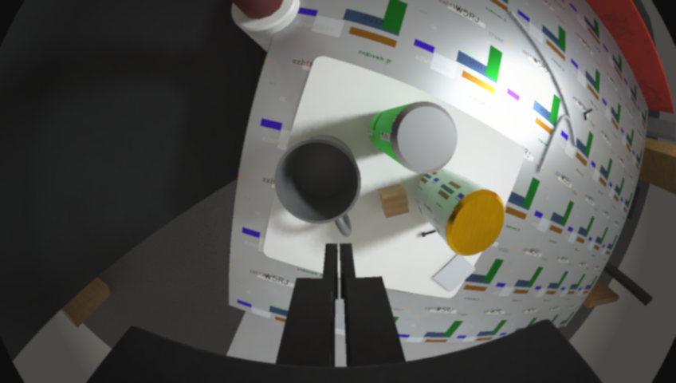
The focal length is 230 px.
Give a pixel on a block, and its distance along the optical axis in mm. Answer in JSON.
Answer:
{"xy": [394, 200], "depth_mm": 272}

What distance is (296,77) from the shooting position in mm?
260

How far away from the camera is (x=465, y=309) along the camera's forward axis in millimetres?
374

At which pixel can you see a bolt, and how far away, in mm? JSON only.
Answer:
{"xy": [427, 233], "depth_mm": 312}

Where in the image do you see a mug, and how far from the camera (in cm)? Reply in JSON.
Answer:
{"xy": [319, 181], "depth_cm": 29.3}

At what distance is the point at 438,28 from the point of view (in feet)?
0.768

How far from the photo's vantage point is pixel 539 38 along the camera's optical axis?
21.9 centimetres

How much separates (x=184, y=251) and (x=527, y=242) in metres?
1.622

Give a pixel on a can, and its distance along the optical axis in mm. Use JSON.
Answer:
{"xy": [415, 136], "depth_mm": 148}

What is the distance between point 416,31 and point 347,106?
0.472 feet

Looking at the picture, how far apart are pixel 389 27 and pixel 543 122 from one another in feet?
0.979

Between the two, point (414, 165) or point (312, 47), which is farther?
point (312, 47)

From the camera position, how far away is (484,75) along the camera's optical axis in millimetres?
250

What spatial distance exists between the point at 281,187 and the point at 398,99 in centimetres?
17.7

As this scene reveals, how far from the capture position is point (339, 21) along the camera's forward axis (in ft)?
0.777

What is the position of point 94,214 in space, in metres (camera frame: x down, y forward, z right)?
(0.044, 0.256, -0.466)

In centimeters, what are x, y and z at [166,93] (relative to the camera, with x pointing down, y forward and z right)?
(-22.8, 39.3, -40.1)

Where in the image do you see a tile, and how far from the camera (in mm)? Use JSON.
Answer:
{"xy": [453, 272], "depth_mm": 337}

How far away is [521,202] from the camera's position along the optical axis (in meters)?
0.306

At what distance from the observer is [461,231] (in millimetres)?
196

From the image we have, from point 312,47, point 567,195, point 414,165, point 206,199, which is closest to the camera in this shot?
point 414,165

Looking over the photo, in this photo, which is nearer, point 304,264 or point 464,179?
point 464,179
